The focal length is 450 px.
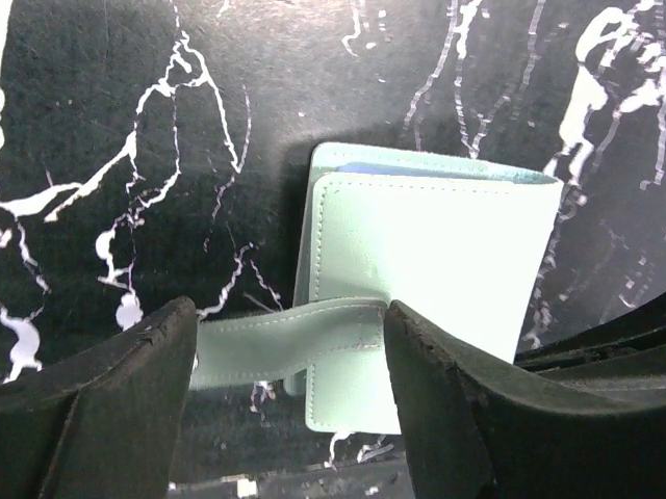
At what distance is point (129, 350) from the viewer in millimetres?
95

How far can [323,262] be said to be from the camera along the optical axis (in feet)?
0.47

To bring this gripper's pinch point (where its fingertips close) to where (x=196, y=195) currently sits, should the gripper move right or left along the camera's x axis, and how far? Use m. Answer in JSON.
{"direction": "left", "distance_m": 0.028}

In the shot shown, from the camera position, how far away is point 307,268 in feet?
0.49

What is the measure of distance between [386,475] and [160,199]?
195mm

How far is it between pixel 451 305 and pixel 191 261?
0.09m

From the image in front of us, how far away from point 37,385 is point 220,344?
0.243 feet

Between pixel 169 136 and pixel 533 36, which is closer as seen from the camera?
pixel 169 136

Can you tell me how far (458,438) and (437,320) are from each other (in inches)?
2.87

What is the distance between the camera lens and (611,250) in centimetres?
22.8

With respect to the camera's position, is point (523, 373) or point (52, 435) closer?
point (52, 435)

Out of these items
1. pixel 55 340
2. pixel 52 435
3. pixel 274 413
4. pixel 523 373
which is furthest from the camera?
pixel 274 413

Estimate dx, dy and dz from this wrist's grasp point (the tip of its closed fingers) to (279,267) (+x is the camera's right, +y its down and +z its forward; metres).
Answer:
(-0.004, -0.013, 0.013)

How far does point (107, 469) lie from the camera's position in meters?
0.08

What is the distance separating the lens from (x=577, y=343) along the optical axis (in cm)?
16.8

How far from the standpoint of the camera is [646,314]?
163mm

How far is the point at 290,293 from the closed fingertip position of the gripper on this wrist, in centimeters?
2.0

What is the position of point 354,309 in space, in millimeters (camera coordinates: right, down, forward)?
(7, 19, 146)

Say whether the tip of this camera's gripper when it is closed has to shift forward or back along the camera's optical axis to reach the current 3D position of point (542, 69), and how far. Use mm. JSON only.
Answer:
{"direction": "forward", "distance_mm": 19}

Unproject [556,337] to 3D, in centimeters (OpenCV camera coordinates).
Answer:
(11.6, 4.6, 24.3)

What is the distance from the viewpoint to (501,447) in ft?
0.22

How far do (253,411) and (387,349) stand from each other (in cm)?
7.6

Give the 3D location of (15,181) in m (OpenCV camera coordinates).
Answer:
(-0.088, -0.019, 0.117)

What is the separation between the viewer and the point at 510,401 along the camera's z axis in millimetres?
69

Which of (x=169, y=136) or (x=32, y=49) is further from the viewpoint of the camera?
(x=169, y=136)

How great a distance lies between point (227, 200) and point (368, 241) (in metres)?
0.05

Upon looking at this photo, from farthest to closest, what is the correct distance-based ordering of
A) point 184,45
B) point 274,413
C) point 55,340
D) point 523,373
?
point 274,413 > point 55,340 > point 184,45 > point 523,373
